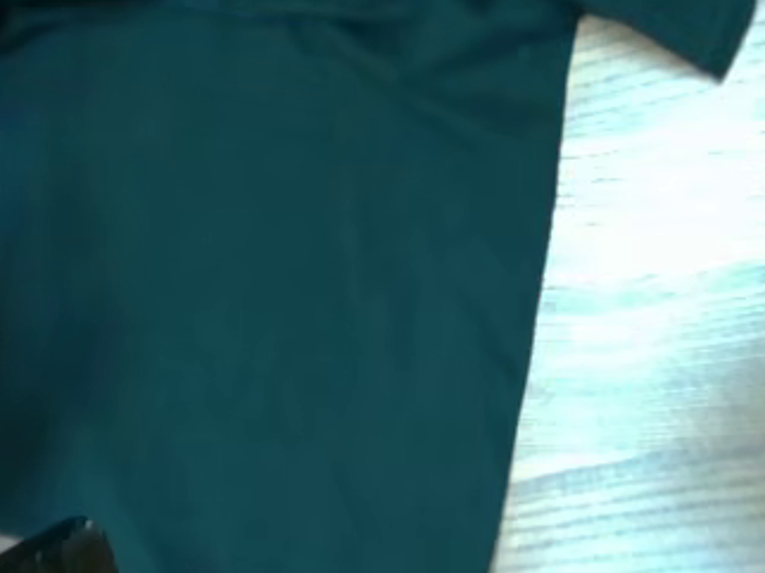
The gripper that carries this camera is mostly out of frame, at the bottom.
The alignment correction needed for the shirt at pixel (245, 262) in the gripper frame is 14.0 centimeters left and 11.2 centimeters down.
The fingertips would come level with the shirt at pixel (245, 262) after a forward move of 35.5 centimeters.
